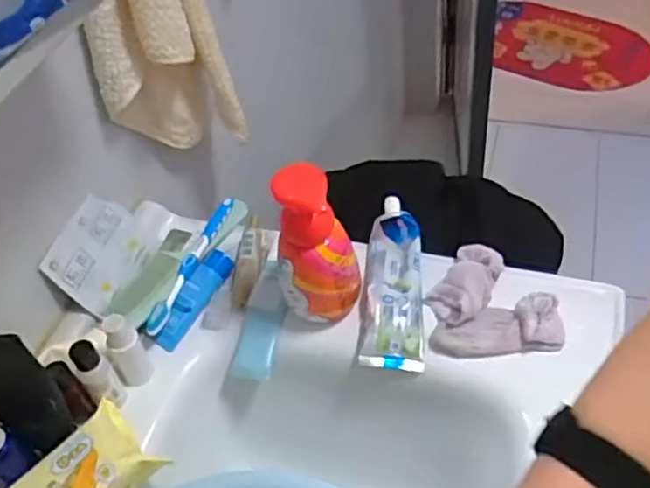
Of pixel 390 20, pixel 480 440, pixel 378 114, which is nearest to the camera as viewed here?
pixel 480 440

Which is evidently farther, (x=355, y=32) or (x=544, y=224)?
(x=355, y=32)

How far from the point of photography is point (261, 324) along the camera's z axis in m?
0.629

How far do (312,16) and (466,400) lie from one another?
1313mm

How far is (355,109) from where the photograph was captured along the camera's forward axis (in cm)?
194.3

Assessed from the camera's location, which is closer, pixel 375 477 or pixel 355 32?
pixel 375 477

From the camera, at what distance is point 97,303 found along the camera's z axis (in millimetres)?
647

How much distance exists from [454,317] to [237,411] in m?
0.226

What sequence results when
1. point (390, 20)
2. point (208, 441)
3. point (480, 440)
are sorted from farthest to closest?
point (390, 20) → point (208, 441) → point (480, 440)

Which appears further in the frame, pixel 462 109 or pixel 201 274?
pixel 462 109

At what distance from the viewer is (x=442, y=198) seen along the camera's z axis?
119.7 cm

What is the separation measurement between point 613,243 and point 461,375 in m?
1.517

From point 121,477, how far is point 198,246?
0.242 meters

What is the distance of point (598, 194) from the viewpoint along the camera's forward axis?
1896 mm

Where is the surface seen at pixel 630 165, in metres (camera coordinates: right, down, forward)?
(0.858, -0.220, 1.847)

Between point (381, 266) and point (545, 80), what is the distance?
62.47 inches

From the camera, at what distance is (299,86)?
1842 millimetres

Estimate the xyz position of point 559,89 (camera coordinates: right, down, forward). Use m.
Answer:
(0.701, -0.461, 1.972)

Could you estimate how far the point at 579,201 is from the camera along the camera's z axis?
1.908 m

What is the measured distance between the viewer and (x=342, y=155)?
2033mm

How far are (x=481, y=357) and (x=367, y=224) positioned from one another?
642mm

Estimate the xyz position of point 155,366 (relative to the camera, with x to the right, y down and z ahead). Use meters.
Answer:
(-0.157, 0.113, 0.626)

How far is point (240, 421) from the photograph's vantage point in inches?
25.38
